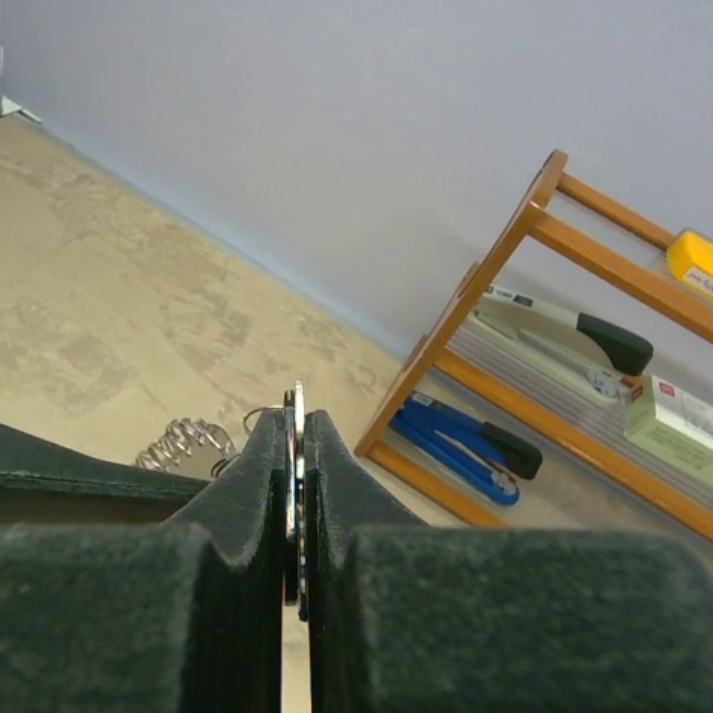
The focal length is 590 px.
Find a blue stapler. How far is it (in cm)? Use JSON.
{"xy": [438, 427], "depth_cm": 59.3}
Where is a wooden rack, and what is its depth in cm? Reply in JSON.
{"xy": [533, 223], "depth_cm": 37.4}
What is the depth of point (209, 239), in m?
0.73
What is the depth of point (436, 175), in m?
0.60
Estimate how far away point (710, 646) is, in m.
0.03
